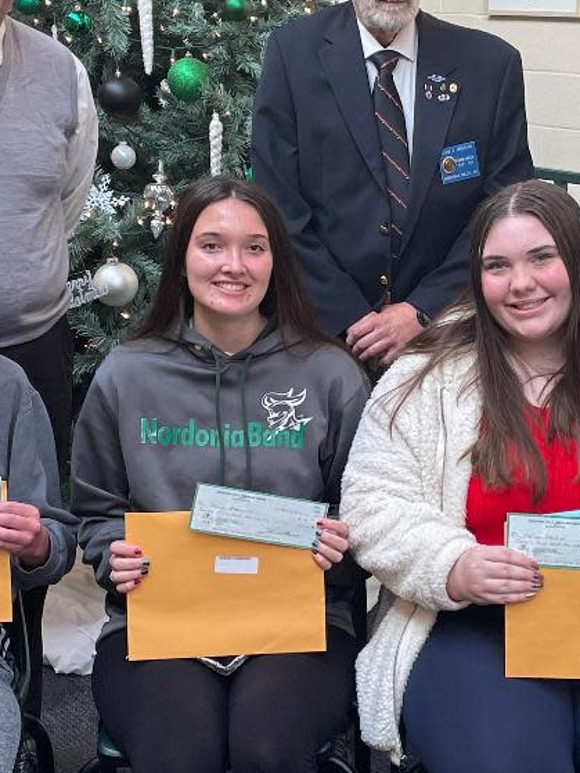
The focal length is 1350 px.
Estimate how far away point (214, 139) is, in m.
3.756
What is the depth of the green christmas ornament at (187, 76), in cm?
367.0
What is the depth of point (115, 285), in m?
3.652
